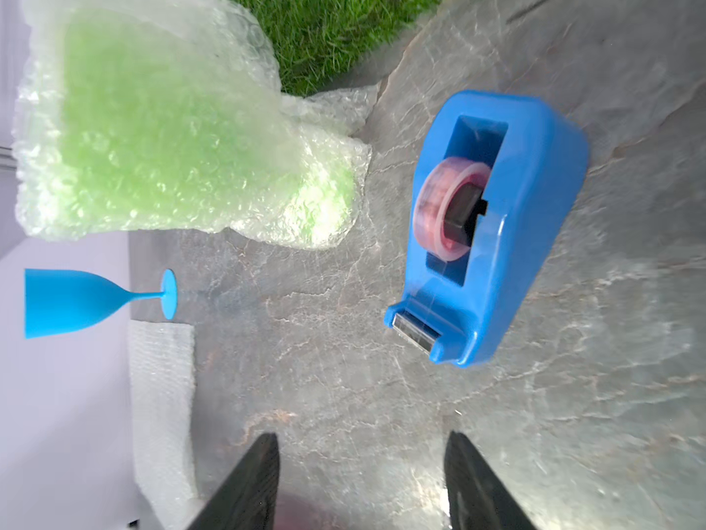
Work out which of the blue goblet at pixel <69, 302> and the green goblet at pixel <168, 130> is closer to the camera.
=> the green goblet
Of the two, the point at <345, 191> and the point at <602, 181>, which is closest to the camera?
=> the point at <602, 181>
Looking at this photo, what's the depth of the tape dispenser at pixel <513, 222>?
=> 128 millimeters
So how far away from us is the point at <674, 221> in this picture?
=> 127 millimeters
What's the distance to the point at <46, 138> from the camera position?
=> 122 millimeters
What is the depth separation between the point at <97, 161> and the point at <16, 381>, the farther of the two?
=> 505 millimeters
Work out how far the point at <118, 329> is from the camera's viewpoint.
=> 755 millimeters
